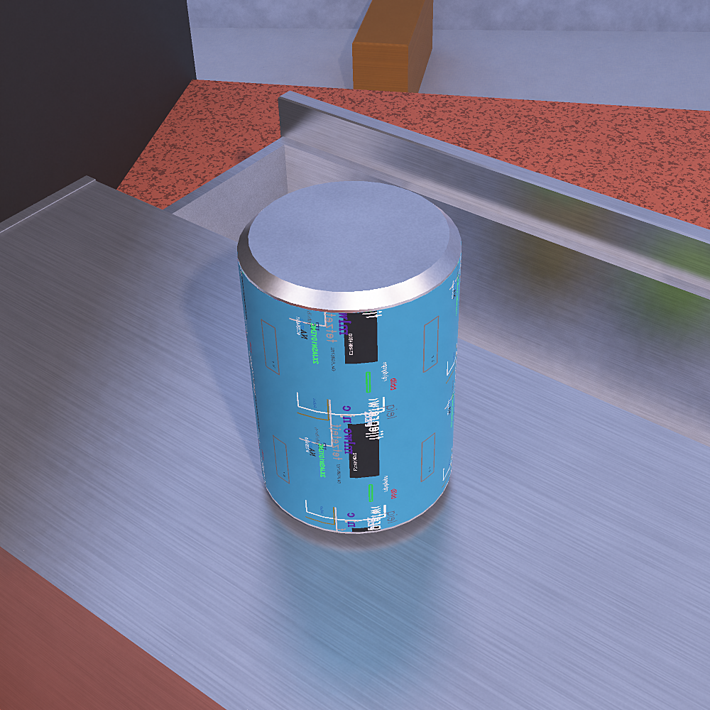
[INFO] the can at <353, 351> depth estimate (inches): 13.2
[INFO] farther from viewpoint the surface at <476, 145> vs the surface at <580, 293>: surface at <476, 145>
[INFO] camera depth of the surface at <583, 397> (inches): 17.8
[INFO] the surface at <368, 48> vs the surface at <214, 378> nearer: surface at <214, 378>
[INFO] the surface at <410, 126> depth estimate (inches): 38.9
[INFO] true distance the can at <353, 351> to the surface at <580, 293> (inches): 12.2
